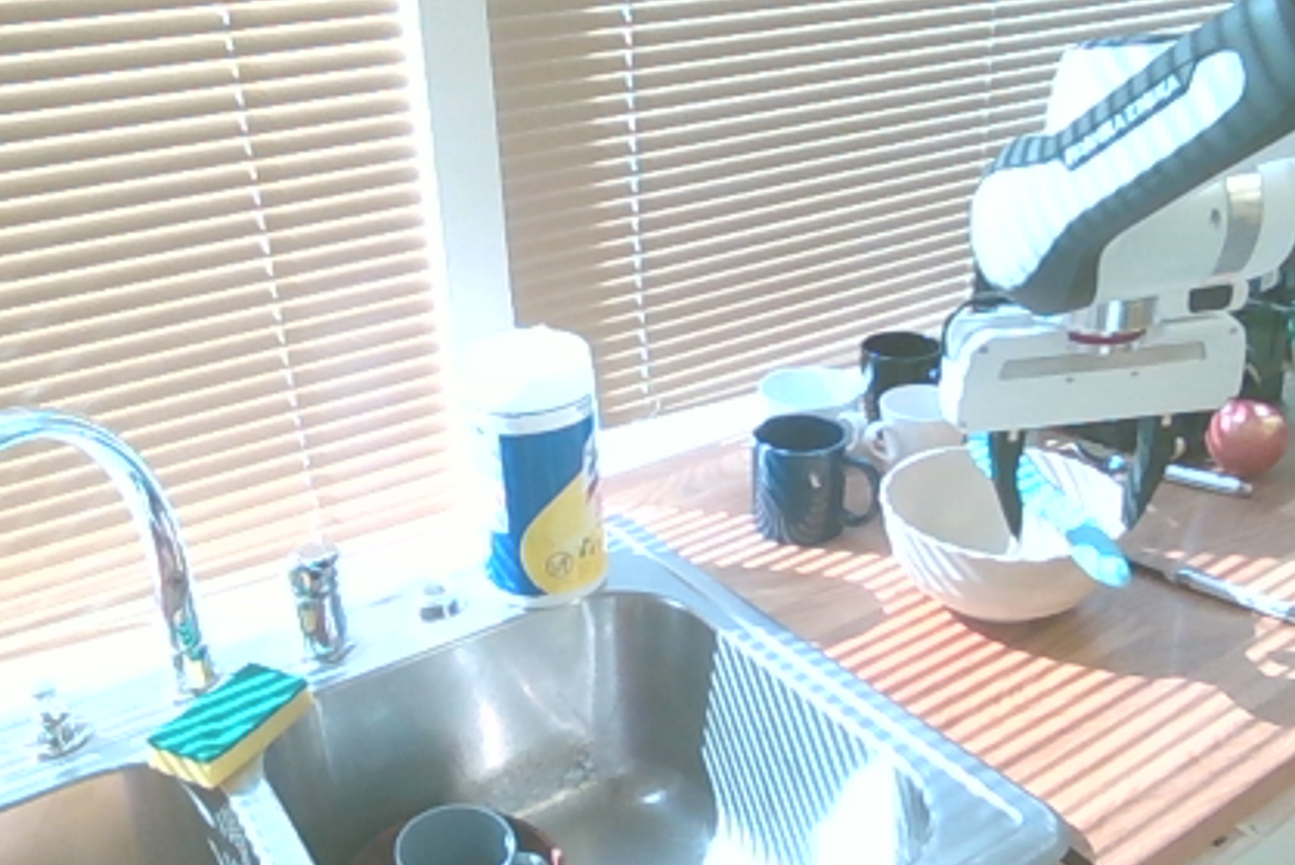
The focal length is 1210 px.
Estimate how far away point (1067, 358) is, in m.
0.805
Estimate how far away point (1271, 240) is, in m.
0.647
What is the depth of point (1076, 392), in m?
0.814
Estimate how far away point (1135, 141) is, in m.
0.559
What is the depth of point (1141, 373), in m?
0.809
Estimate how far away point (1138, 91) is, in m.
0.553
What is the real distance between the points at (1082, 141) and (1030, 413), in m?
0.270
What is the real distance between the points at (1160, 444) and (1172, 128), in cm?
36.6
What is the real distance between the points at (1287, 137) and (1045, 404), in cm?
33.4
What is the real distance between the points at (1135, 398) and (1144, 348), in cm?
3.5
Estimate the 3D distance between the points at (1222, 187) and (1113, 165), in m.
0.104
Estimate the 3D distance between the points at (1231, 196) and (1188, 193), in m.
0.103
